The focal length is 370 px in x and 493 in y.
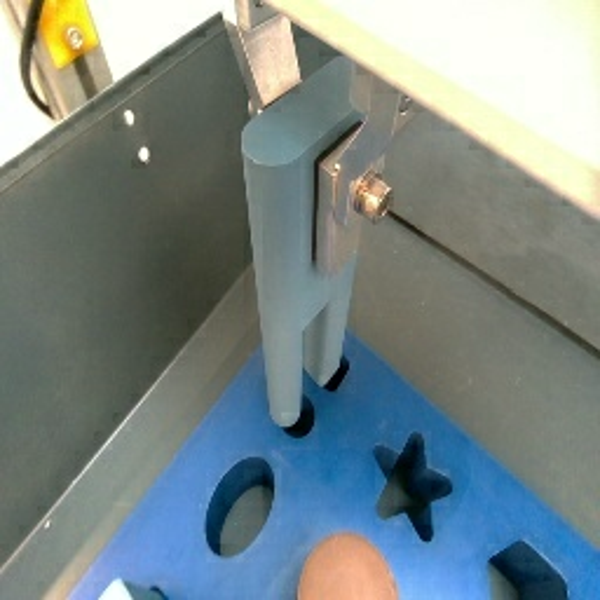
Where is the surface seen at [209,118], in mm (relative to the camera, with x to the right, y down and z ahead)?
(-61, -101, 269)

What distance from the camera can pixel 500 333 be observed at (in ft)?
1.019

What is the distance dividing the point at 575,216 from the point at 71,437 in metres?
0.404

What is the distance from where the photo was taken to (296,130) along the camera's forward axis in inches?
4.15

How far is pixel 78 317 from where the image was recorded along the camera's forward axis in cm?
23.3

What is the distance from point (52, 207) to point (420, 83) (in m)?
0.212

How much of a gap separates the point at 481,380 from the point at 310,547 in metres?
0.179

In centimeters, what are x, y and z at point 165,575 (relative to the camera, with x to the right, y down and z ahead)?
(-6.6, 10.8, 18.9)

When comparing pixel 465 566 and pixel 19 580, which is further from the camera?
pixel 19 580

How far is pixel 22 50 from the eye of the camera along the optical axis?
21.6 centimetres

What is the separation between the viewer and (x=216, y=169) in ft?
0.939

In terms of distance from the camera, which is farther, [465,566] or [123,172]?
[123,172]

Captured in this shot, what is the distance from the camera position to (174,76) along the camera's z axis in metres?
0.240

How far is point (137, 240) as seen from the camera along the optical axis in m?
0.250

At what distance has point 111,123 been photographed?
21.8 cm

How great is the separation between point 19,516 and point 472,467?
28.4cm

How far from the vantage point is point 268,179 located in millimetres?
103

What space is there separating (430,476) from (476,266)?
178 millimetres

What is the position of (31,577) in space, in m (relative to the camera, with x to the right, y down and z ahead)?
(-0.167, 0.133, 0.231)

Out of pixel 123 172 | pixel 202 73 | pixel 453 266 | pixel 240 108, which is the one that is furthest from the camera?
pixel 453 266

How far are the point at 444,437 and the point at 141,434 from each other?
0.694 ft

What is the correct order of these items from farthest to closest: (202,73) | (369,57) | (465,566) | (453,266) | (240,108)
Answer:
(453,266), (240,108), (202,73), (465,566), (369,57)

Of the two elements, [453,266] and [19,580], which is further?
[453,266]
